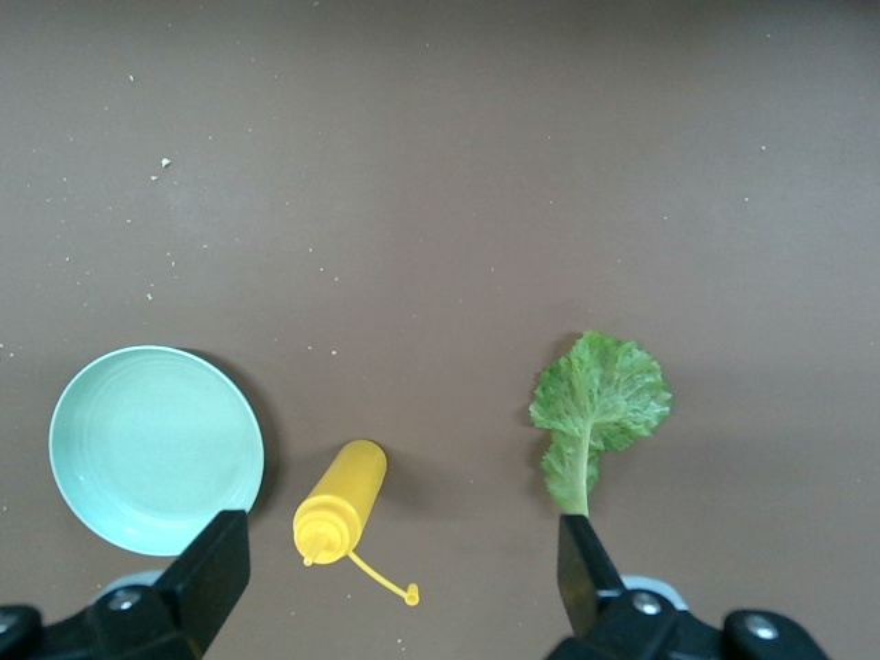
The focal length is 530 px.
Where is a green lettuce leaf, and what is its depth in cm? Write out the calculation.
Position in the image: (602, 398)
Edge pixels: (543, 470), (641, 349)
Size in the image = sqrt((641 - 543)^2 + (470 - 349)^2) = 156 px
Actual size ≈ 14.1 cm
Distance = focal length * actual size / size in the image = 530 * 14.1 / 156 = 47.9 cm
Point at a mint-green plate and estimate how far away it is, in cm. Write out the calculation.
Position in the image: (157, 443)
Edge pixels: (68, 501), (238, 392)
Size in the image = sqrt((238 - 68)^2 + (501 - 392)^2) = 202 px
Actual size ≈ 19.0 cm
Distance = focal length * actual size / size in the image = 530 * 19.0 / 202 = 49.9 cm
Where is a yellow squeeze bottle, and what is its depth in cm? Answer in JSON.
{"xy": [332, 516], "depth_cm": 35.6}
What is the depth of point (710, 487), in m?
0.500
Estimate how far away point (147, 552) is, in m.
0.493
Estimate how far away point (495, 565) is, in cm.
51.4
